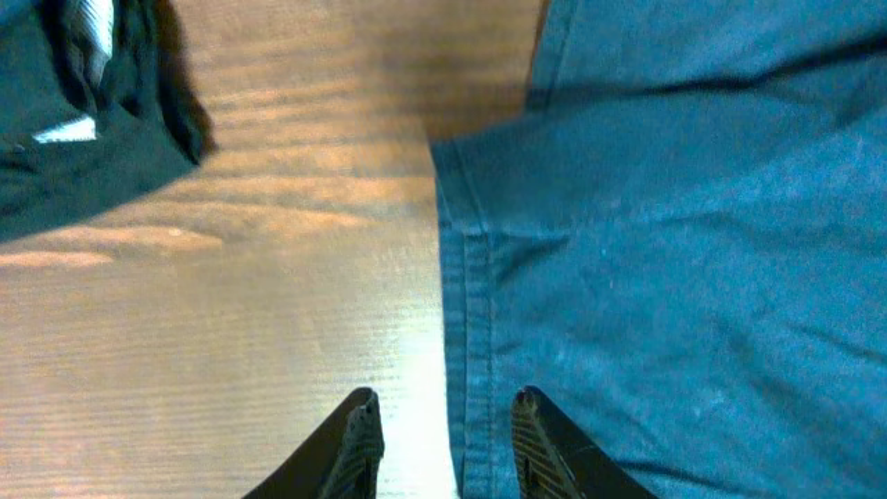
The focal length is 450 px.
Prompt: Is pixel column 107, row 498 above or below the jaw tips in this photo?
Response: below

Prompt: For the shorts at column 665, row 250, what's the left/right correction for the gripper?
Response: 96 millimetres right

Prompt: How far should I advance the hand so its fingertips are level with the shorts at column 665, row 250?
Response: 106 millimetres

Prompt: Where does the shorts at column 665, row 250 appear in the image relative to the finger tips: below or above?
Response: above

